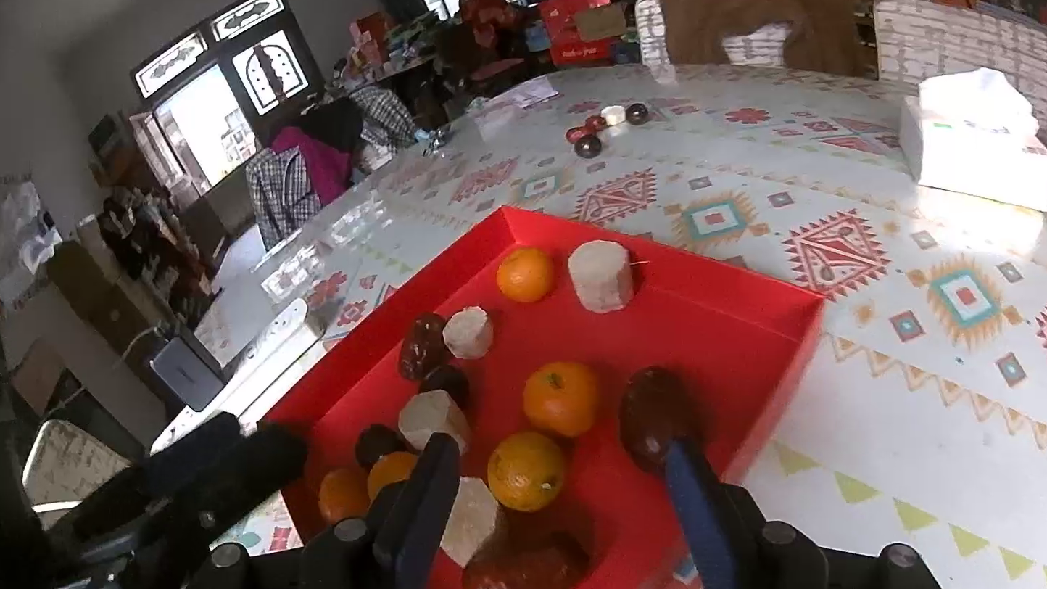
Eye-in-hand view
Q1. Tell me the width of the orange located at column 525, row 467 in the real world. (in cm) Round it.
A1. Around 3 centimetres, I'd say.

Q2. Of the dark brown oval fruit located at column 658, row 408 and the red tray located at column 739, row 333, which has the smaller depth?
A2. The dark brown oval fruit is closest.

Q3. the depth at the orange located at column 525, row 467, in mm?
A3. Approximately 164 millimetres.

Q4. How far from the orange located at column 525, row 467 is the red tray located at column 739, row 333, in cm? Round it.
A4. It's about 13 centimetres.

